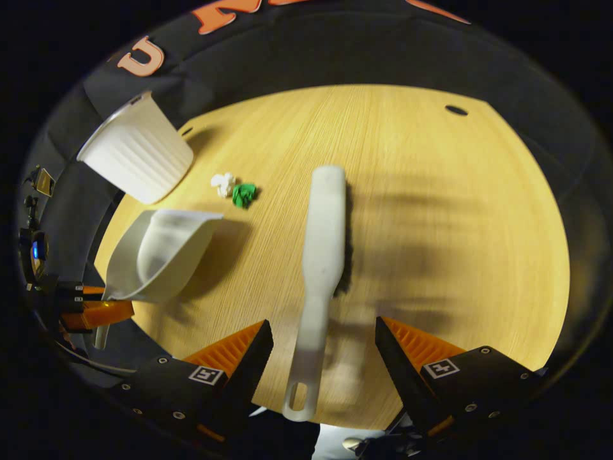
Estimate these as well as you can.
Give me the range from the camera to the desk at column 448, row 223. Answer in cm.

17.2 cm

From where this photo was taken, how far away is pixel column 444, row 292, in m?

0.146 m

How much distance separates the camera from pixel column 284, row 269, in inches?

7.7 in

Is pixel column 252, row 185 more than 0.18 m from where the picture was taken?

yep

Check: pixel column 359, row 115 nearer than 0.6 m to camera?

yep

